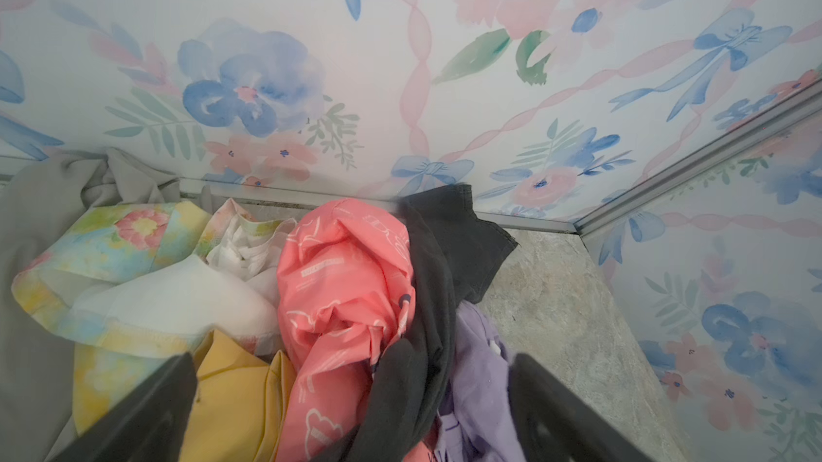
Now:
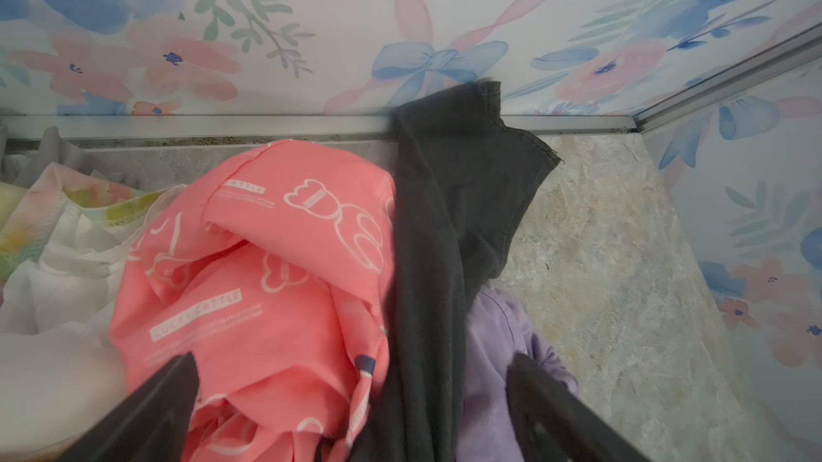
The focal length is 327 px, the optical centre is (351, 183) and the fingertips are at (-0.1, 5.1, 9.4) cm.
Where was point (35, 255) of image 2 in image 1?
[221, 243]
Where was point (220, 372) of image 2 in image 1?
[337, 291]
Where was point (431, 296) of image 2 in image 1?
[435, 283]
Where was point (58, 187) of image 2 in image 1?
[234, 210]
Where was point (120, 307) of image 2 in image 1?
[282, 262]
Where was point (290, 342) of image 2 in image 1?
[368, 282]
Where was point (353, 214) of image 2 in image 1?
[393, 234]
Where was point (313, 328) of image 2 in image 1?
[378, 280]
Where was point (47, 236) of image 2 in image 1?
[221, 237]
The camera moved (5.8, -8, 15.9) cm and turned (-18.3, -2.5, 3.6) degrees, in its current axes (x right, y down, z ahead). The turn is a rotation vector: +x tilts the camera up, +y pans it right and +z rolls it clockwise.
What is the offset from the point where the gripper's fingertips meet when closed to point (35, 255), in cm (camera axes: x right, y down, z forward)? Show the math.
Match in image 1: (221, 243)
Lens distortion: small
Without the rotation = (221, 243) rotated by (18.3, 2.5, -3.6) degrees = (239, 145)
Shift in x = 239 − 35 = 204 px
Pixels from centre = 239 − 351 = -112 px
Depth = (focal length × move right − pixels from centre × move ahead) ÷ shift = (327 × 5.8 − (-112) × 15.9) ÷ 204 = (1896.6 − (-1780.8)) ÷ 204 = 3677.4 ÷ 204 = 18.0 cm
Right of the camera ≈ -17.4 cm
Down from the camera ≈ 3.7 cm
Offset = (right, down, depth) − fingertips = (-17.4, 3.7, 18.0) − (-0.1, 5.1, 9.4) = (-17.3, -1.4, 8.6) cm
Would the fingertips close on that exact spot? no
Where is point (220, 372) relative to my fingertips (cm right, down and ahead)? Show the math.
Match in image 1: (337, 291)
Lens distortion: small
Without the rotation = (337, 291) rotated by (18.3, 2.5, -3.6) degrees = (355, 183)
Shift in y = 183 − 372 = -189 px
Pixels from centre = 183 − 183 = 0 px
Depth = (focal length × move down − pixels from centre × move ahead) ÷ shift = (327 × (-8) − 0 × 15.9) ÷ (-189) = (-2616 − 0) ÷ (-189) = -2616 ÷ (-189) = 13.8 cm
Right of the camera ≈ -5.6 cm
Down from the camera ≈ 7.4 cm
Offset = (right, down, depth) − fingertips = (-5.6, 7.4, 13.8) − (-0.1, 5.1, 9.4) = (-5.5, 2.3, 4.4) cm
Would the fingertips close on that exact spot? no
